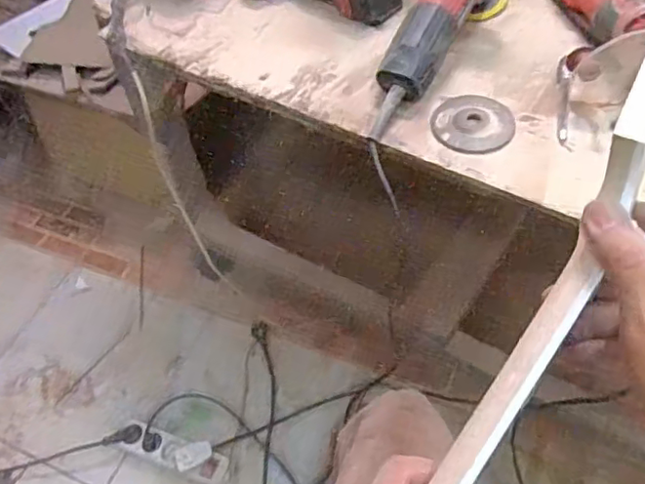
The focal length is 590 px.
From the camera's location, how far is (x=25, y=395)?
128.3 cm

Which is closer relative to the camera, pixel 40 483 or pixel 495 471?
pixel 495 471

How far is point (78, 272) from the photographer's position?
1471 mm

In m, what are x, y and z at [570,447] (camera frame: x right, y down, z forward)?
(0.430, 0.351, 1.041)

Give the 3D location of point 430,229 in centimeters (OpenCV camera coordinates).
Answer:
(20.1, -2.5, 108.5)

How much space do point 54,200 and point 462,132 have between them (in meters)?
1.305

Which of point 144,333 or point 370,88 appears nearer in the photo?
point 370,88

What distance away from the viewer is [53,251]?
152.7 centimetres

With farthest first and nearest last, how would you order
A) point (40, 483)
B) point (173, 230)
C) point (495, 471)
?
point (173, 230) → point (40, 483) → point (495, 471)

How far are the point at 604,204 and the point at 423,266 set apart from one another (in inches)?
31.77

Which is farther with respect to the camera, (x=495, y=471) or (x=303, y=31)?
(x=495, y=471)

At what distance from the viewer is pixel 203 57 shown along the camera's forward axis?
75.8cm

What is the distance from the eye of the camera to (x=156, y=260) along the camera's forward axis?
1475 millimetres

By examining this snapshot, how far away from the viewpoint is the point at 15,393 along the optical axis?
4.221 feet

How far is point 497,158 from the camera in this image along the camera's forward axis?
0.601 m

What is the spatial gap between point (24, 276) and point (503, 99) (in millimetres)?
1258

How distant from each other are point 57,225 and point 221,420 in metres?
0.746

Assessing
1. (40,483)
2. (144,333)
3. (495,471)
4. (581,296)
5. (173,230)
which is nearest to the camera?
(581,296)

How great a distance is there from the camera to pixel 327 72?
71.8cm

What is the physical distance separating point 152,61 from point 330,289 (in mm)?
654

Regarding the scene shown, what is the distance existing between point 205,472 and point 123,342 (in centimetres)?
36.0

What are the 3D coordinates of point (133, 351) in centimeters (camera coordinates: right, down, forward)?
(-40.3, 23.0, 131.5)

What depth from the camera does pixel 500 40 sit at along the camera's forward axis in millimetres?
716
